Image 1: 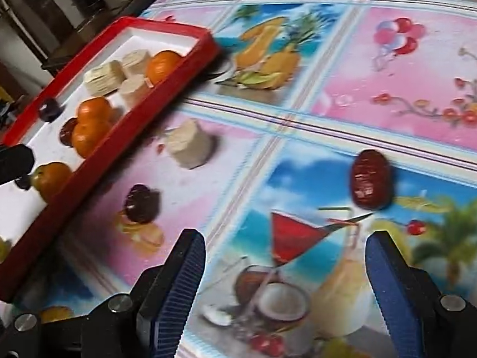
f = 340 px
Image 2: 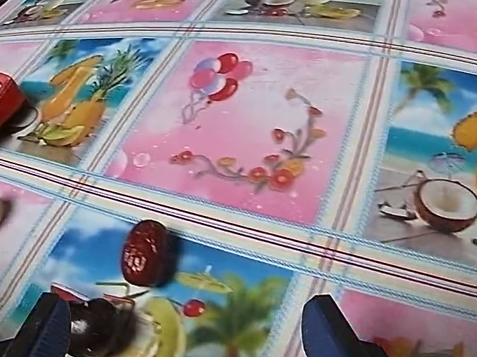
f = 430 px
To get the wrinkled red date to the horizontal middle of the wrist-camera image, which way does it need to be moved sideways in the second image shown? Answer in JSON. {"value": "right"}
